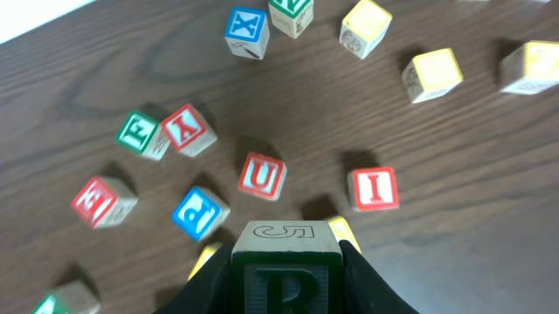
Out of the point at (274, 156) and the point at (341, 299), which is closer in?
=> the point at (341, 299)
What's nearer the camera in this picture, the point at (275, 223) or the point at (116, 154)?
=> the point at (275, 223)
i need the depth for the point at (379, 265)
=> 9.0 inches
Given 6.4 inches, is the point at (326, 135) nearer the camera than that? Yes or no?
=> no
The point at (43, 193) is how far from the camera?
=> 10.4 inches
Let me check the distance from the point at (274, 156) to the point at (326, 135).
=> 1.9 inches
